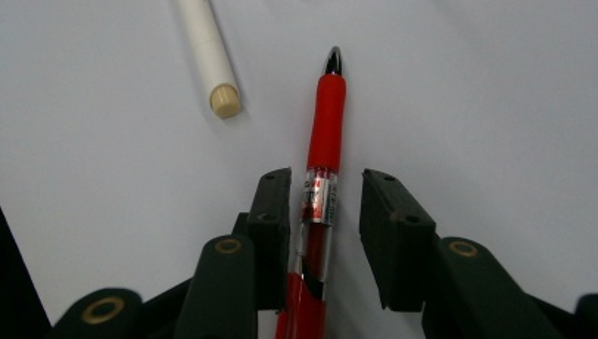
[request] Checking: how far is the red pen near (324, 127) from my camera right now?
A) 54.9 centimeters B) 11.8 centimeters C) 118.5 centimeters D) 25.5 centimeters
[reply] B
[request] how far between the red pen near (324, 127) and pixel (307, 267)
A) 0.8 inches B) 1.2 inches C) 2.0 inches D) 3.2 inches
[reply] C
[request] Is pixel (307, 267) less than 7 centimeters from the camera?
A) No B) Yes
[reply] A
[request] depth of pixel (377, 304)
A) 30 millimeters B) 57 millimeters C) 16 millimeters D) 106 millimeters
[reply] D
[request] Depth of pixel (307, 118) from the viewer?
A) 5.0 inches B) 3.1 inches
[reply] A
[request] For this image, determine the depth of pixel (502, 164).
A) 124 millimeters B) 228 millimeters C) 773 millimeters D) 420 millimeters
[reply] A
